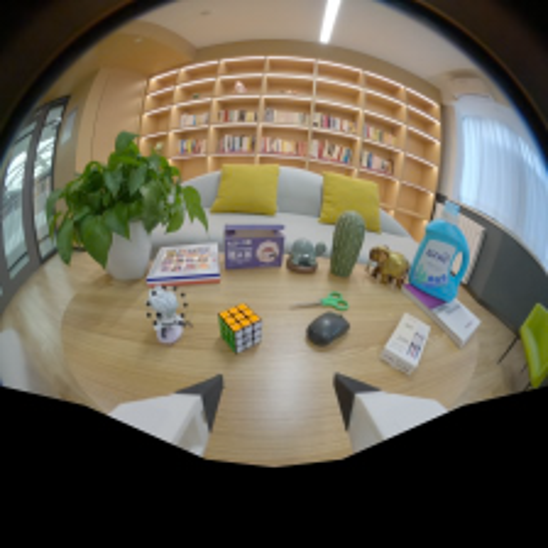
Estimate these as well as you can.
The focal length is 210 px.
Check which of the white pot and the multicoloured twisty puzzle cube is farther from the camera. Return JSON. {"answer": "white pot"}
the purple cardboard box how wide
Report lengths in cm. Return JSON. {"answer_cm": 10.7}
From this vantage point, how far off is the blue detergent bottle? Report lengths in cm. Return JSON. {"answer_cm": 42.4}
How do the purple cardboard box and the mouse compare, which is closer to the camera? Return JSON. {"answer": "mouse"}
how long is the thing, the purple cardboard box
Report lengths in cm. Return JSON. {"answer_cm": 15.1}
